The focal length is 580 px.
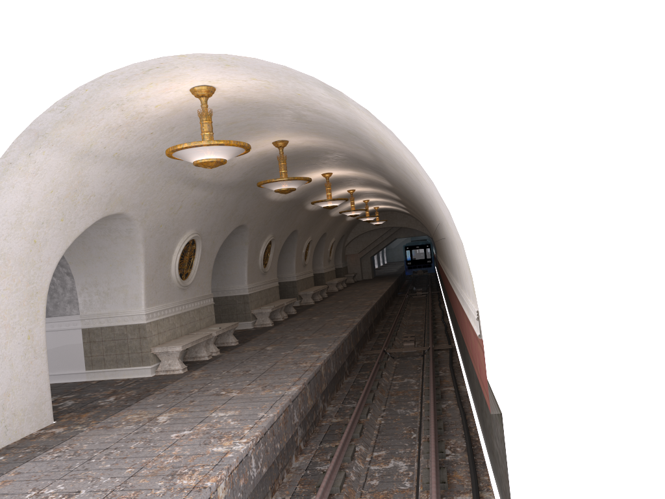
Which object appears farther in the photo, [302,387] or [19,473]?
[302,387]

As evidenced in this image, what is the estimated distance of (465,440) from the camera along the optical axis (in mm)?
8265

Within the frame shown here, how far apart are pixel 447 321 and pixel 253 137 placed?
43.5ft

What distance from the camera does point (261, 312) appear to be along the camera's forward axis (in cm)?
1642

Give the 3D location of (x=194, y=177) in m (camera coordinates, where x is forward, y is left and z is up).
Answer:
(10.35, 2.48, 1.29)

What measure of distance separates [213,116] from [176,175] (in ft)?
6.47

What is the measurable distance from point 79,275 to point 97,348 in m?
1.38

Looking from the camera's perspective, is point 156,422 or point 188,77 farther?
point 156,422

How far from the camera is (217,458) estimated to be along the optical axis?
5677 mm

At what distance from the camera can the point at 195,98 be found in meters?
7.21

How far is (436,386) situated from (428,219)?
573 centimetres

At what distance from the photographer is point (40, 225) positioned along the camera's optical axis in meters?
7.30

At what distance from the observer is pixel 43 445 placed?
674 cm

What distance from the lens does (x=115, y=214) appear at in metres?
8.90

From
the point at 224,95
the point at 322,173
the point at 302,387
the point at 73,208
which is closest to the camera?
the point at 224,95

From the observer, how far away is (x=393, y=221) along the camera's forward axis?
34.1 metres

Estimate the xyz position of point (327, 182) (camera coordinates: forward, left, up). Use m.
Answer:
(15.27, 0.13, 1.78)

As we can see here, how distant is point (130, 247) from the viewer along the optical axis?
10154 millimetres

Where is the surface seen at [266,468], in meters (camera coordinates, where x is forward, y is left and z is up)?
(6.50, 0.74, -2.47)

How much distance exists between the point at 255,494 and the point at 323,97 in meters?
4.51

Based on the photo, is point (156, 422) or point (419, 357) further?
point (419, 357)

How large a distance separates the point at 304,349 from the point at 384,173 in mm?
4181

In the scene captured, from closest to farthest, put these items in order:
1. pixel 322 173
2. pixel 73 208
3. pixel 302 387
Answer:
pixel 73 208, pixel 302 387, pixel 322 173
